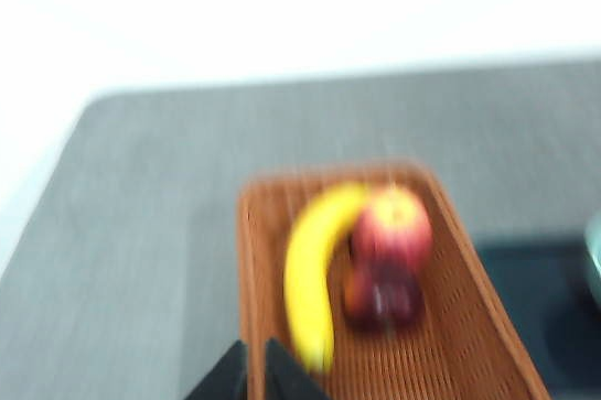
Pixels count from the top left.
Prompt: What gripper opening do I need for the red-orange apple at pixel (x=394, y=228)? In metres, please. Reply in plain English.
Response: Approximately 0.062 metres.

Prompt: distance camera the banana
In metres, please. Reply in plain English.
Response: The depth is 0.463 metres.

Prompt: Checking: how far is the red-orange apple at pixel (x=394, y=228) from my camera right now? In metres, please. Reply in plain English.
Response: That's 0.418 metres.

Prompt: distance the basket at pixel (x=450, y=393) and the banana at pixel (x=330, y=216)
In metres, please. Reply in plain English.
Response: Roughly 0.178 metres.

